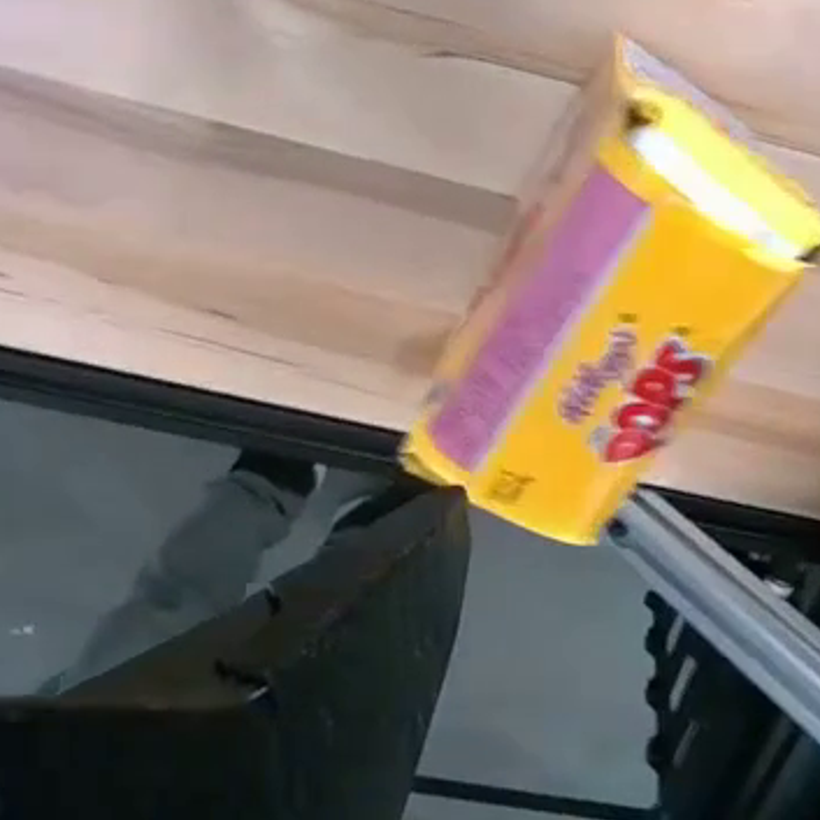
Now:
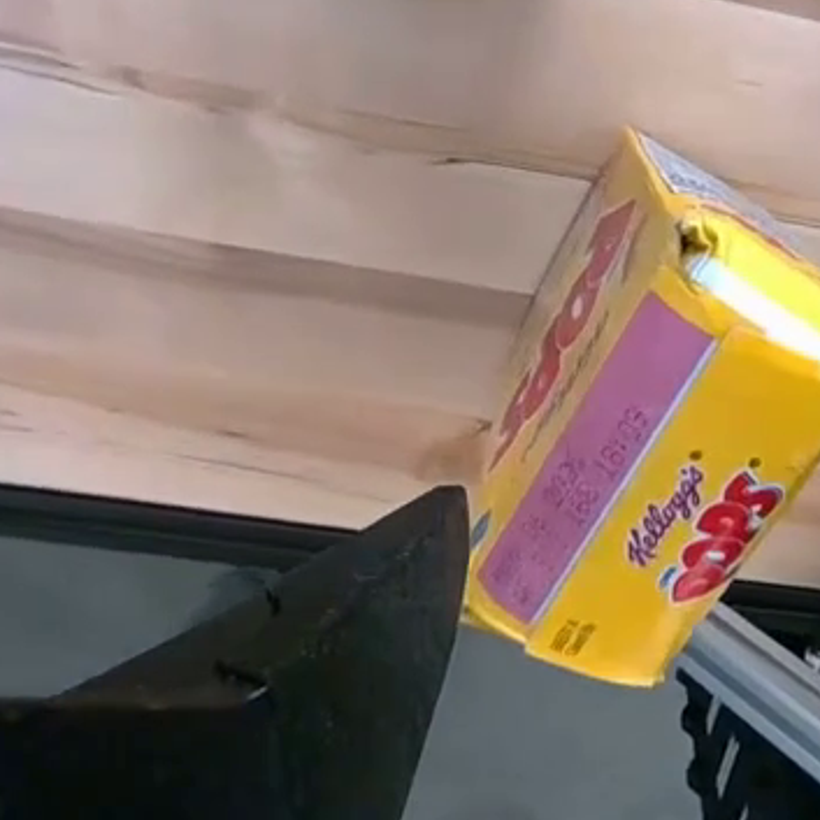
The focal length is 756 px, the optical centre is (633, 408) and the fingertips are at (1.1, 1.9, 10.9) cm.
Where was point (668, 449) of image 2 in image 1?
[602, 311]
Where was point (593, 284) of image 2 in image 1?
[559, 172]
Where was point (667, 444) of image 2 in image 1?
[602, 306]
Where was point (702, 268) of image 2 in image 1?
[646, 140]
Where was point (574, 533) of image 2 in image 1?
[515, 387]
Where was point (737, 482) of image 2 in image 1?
[665, 348]
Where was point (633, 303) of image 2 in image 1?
[582, 174]
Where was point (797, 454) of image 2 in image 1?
[725, 327]
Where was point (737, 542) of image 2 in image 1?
[665, 409]
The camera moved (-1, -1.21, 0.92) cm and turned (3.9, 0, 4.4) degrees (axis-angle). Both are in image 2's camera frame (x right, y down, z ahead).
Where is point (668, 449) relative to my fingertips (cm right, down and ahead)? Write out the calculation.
In image 1: (602, 311)
Lens distortion: small
Without the rotation = (602, 311) rotated by (-3.9, 0, -4.4) degrees = (597, 366)
Disparity in y = 366 - 449 = -83 px
Pixels from centre = 366 - 408 = -42 px
Depth = (focal length * move down - pixels from centre * move ahead) / disparity = (756 * (-1.21) - (-42) * 0.92) / (-83) = (-914.76 - (-38.64)) / (-83) = -876.12 / (-83) = 10.6 cm
Right of the camera = (x - centre x) * depth / focal length = (668 - 633) * 10.6 / 756 = 0.5 cm
Down from the camera = (y - centre y) * depth / focal length = (449 - 408) * 10.6 / 756 = 0.6 cm
From the fingertips = (right, down, depth) - fingertips = (0.5, 0.6, 10.6) - (1.1, 1.9, 10.9) = (-0.6, -1.3, -0.3) cm
Is that point where the fingertips would close? maybe
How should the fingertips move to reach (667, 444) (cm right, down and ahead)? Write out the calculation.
In image 1: (602, 306)
Lens distortion: small
Without the rotation = (602, 306) rotated by (-3.9, 0, -4.4) degrees = (596, 361)
Disparity in y = 361 - 444 = -83 px
Pixels from centre = 361 - 408 = -47 px
Depth = (focal length * move down - pixels from centre * move ahead) / disparity = (756 * (-1.21) - (-47) * 0.92) / (-83) = (-914.76 - (-43.24)) / (-83) = -871.52 / (-83) = 10.5 cm
Right of the camera = (x - centre x) * depth / focal length = (667 - 633) * 10.5 / 756 = 0.5 cm
Down from the camera = (y - centre y) * depth / focal length = (444 - 408) * 10.5 / 756 = 0.5 cm
From the fingertips = (right, down, depth) - fingertips = (0.5, 0.5, 10.5) - (1.1, 1.9, 10.9) = (-0.6, -1.4, -0.4) cm
Is that point where the fingertips would close? maybe
